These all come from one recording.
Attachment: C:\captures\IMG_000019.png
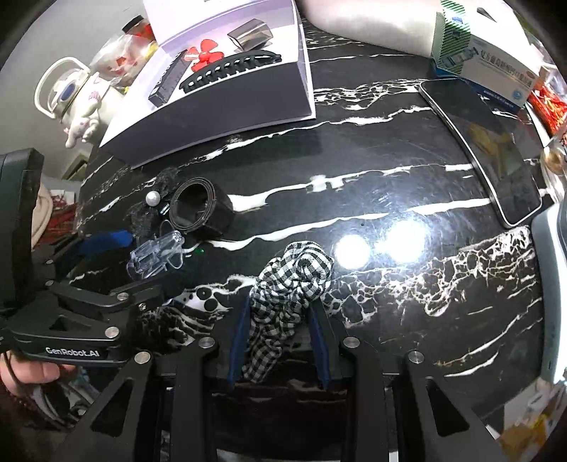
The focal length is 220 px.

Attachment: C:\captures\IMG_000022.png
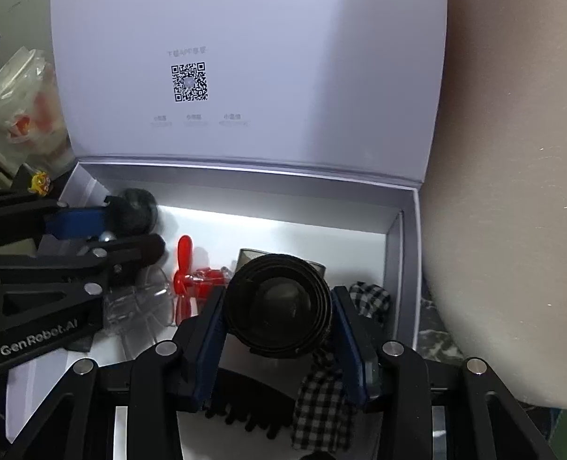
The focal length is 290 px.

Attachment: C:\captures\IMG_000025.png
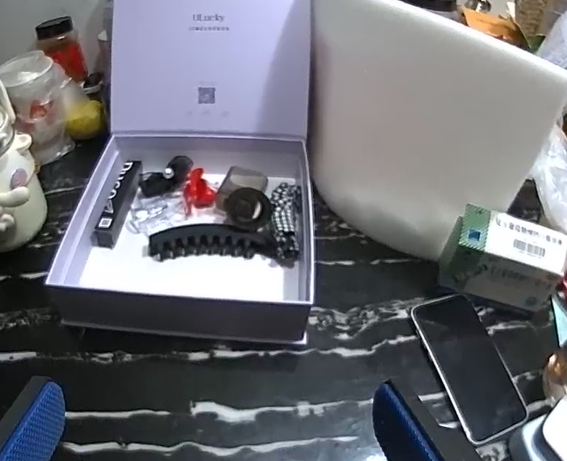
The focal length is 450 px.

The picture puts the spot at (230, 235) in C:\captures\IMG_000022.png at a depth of 188mm.
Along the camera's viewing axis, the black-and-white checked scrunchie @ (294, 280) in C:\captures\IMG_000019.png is 105mm out.
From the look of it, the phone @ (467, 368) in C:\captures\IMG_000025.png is 369mm from the camera.
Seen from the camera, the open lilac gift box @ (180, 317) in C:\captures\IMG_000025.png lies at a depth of 357mm.
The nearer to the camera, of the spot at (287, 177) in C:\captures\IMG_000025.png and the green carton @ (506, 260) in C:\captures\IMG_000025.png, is the green carton @ (506, 260) in C:\captures\IMG_000025.png.
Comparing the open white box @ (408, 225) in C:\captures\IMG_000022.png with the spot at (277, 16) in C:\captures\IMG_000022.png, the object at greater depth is the open white box @ (408, 225) in C:\captures\IMG_000022.png.
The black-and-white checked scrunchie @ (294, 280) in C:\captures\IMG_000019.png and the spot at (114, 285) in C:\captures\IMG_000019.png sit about 213mm from each other.
